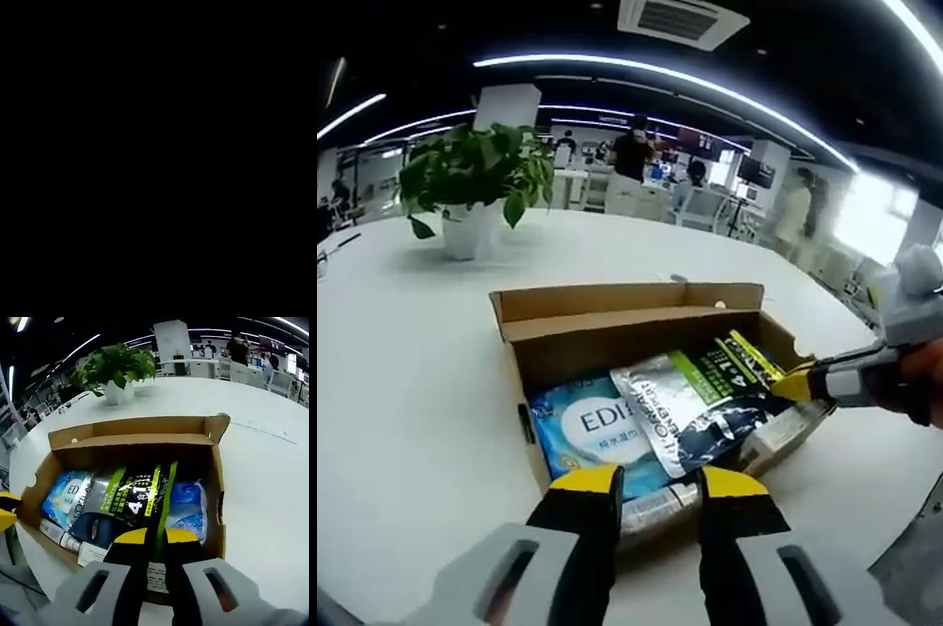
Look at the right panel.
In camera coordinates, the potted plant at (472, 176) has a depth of 38.2 cm.
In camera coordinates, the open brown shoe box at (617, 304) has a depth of 39.8 cm.
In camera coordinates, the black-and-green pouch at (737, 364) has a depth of 26.6 cm.
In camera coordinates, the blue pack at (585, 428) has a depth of 20.7 cm.
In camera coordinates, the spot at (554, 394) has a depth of 23.0 cm.
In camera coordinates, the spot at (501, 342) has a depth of 32.2 cm.
